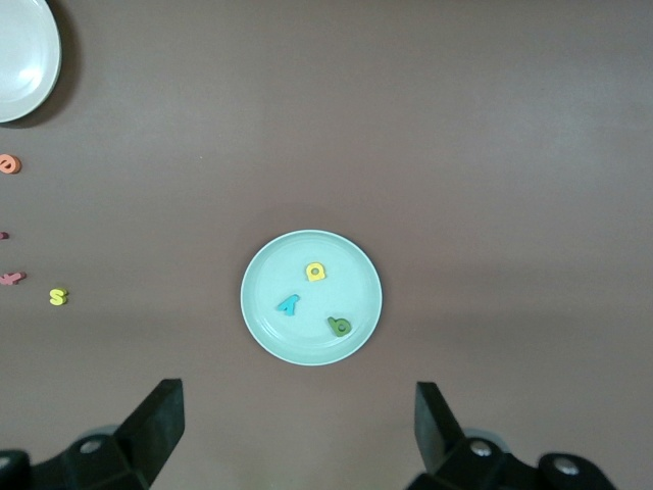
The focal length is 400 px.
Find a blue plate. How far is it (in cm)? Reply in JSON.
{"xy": [311, 298], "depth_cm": 57.4}
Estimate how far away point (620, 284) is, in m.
0.570
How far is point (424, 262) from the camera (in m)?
0.568
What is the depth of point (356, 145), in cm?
54.0
